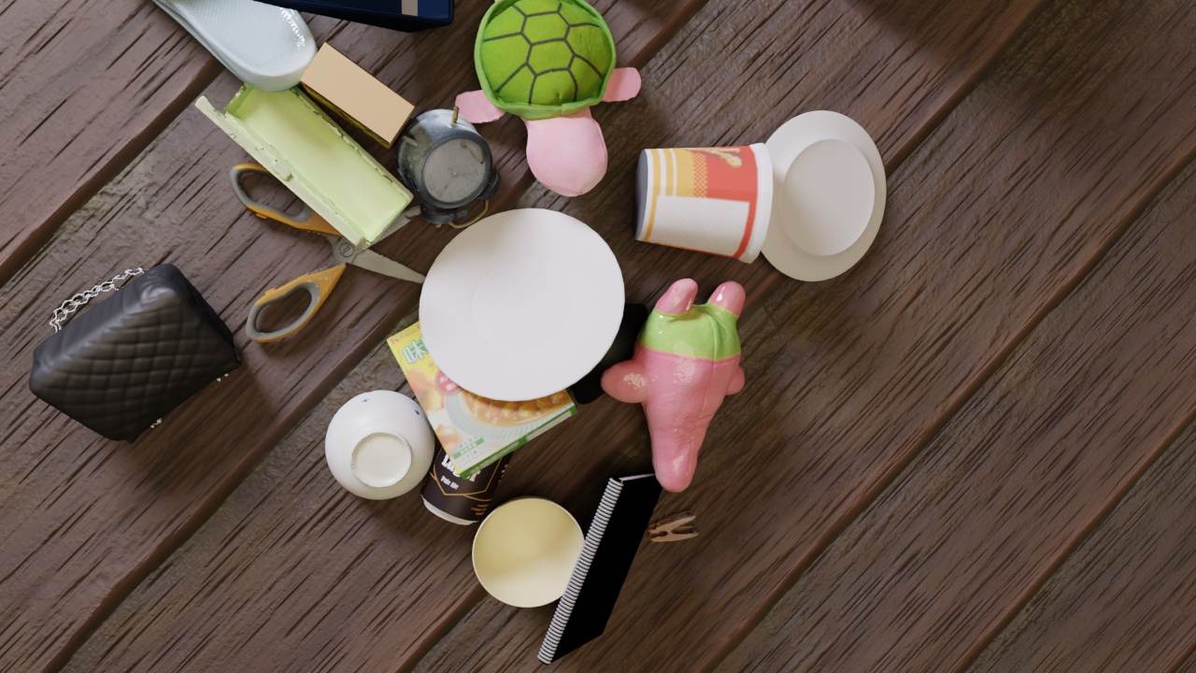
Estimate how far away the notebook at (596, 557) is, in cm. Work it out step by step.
Edges: (640, 473), (565, 654)
Actual size ~ 21.3 cm
Apparent size = sqrt((640 - 565)**2 + (654 - 473)**2) = 196 px
Focal length ~ 860 px
Distance from the camera = focal length * actual size / apparent size = 860 * 21.3 / 196 = 93.5 cm
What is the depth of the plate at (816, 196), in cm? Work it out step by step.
Edges: (823, 111), (823, 281)
Actual size ~ 19.0 cm
Apparent size = 281 - 111 = 170 px
Distance from the camera = focal length * actual size / apparent size = 860 * 19.0 / 170 = 96.1 cm
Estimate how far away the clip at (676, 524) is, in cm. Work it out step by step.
Edges: (647, 530), (695, 517)
Actual size ~ 5.8 cm
Apparent size = sqrt((695 - 647)**2 + (530 - 517)**2) = 50 px
Distance from the camera = focal length * actual size / apparent size = 860 * 5.8 / 50 = 99.8 cm
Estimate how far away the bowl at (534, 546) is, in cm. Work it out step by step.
Edges: (471, 550), (581, 550)
Actual size ~ 11.9 cm
Apparent size = 581 - 471 = 110 px
Distance from the camera = focal length * actual size / apparent size = 860 * 11.9 / 110 = 93.0 cm
